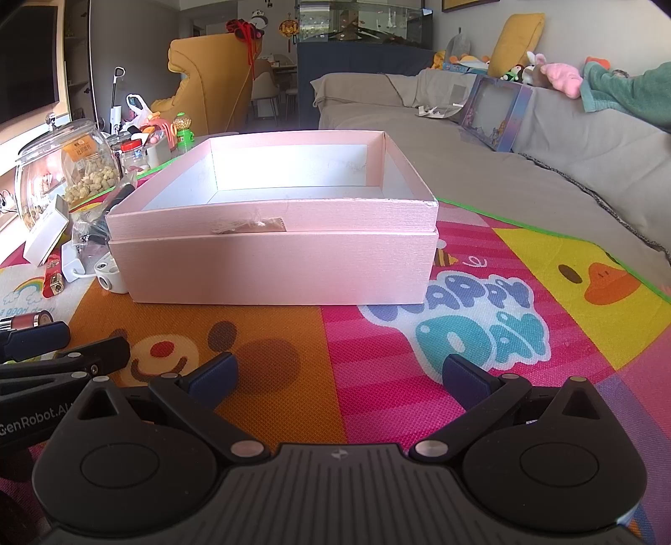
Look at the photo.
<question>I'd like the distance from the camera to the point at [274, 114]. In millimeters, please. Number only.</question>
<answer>3461</answer>
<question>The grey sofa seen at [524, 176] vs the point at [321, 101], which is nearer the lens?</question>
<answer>grey sofa seen at [524, 176]</answer>
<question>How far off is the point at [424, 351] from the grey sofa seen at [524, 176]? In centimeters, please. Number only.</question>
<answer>68.7</answer>
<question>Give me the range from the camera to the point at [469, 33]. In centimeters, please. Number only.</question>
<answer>131.6</answer>
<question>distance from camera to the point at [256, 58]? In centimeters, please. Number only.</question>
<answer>159.2</answer>
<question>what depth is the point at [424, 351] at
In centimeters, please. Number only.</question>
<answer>16.3</answer>
